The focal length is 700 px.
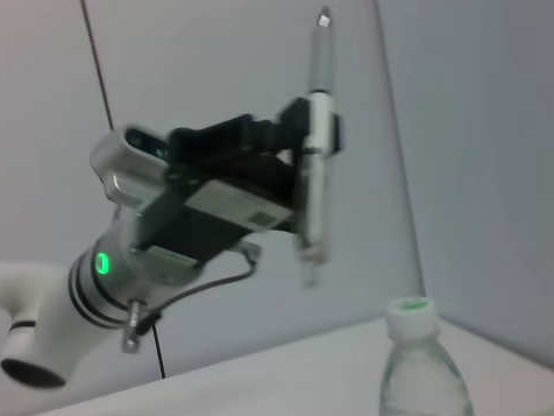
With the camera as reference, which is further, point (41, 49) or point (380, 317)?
point (380, 317)

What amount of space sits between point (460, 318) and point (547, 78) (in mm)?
344

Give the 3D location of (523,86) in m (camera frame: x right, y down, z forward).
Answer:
(0.243, -0.120, 0.699)

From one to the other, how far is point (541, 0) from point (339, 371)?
0.446m

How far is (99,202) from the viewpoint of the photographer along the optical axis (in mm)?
841

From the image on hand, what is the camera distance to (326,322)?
94.6 cm

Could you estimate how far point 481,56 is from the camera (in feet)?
2.459

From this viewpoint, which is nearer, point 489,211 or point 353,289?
point 489,211

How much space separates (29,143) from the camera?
81.1 cm

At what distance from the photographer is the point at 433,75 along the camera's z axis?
83.6 centimetres

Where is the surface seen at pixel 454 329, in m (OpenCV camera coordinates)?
(0.222, 0.151, 0.882)

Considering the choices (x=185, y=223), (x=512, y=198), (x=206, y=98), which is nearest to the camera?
(x=185, y=223)

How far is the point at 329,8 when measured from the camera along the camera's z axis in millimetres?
910

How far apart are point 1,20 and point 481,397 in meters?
0.661

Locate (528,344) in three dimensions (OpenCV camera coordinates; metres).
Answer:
(0.274, 0.148, 0.770)

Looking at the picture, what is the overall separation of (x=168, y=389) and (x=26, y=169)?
0.304 metres

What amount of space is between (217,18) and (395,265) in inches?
15.82

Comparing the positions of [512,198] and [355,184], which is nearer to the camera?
[512,198]

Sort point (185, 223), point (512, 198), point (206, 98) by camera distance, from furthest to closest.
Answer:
point (206, 98) → point (512, 198) → point (185, 223)

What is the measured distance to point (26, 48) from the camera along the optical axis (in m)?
0.813

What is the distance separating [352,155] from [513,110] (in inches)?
10.01

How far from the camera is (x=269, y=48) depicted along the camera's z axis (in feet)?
2.904

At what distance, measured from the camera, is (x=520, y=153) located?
2.367 feet
